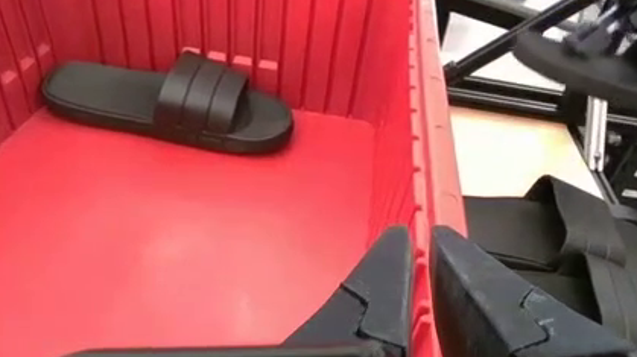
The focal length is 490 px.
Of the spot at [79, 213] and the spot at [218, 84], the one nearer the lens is the spot at [79, 213].
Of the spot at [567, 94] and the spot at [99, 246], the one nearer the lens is the spot at [99, 246].
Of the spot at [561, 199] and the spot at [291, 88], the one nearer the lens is the spot at [561, 199].
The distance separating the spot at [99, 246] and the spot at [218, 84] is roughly 21 cm.
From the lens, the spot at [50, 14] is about 57 cm away.
